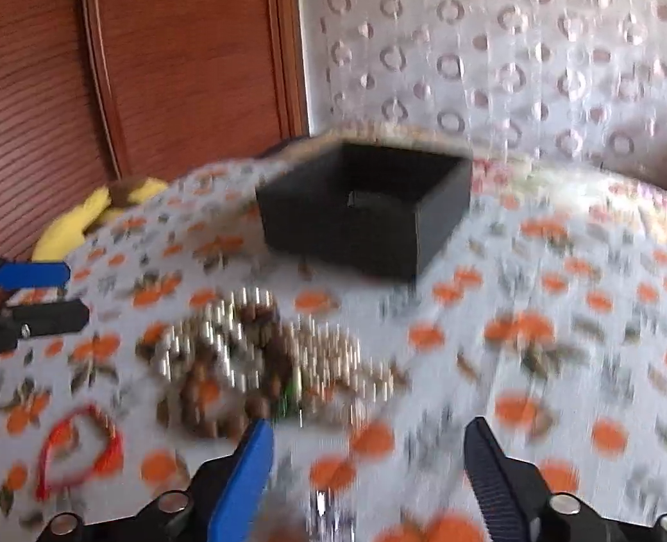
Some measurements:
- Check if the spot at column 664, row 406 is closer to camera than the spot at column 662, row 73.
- yes
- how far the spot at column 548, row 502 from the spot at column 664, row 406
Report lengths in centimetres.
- 16.4 cm
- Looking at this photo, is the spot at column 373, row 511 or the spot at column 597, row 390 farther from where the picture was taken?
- the spot at column 597, row 390
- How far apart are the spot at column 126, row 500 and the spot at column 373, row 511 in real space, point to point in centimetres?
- 12.1 cm
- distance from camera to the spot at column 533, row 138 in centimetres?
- 183.9 cm
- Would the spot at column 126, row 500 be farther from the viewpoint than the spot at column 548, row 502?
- yes
